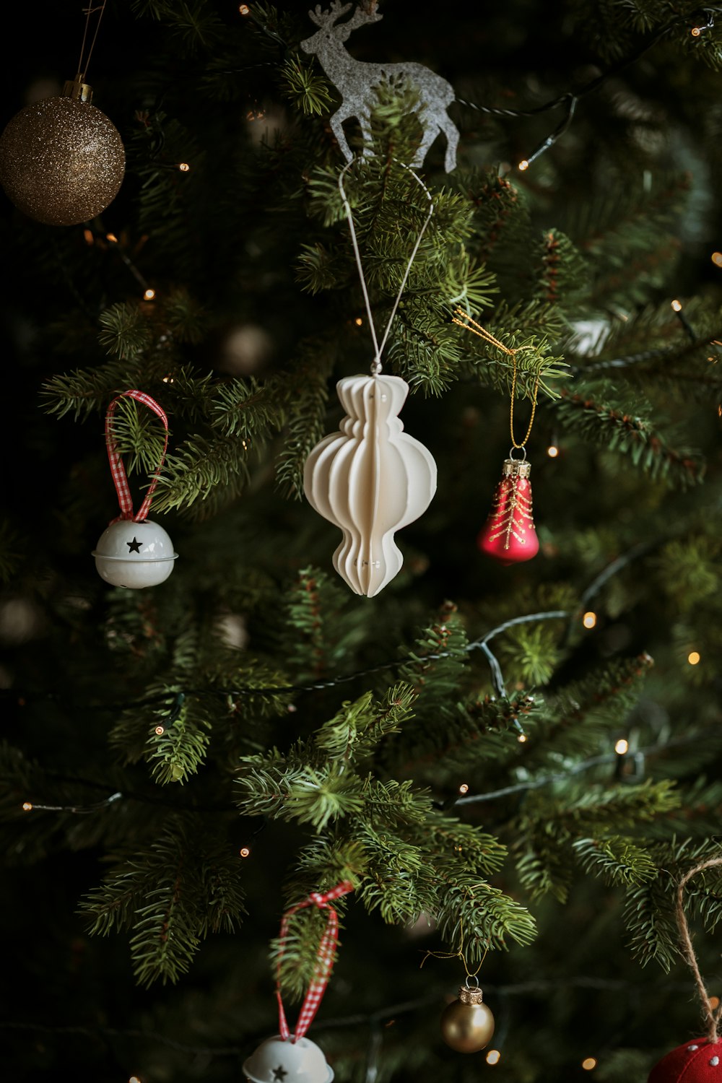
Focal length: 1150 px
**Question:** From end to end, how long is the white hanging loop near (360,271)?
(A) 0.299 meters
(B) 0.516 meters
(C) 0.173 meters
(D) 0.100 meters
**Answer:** D

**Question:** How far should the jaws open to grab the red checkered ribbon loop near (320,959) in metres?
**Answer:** 0.025 meters.

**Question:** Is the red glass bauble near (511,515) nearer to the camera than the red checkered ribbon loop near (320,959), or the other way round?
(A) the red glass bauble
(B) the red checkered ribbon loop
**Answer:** B

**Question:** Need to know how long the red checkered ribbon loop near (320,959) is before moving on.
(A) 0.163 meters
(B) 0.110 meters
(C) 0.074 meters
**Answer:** C

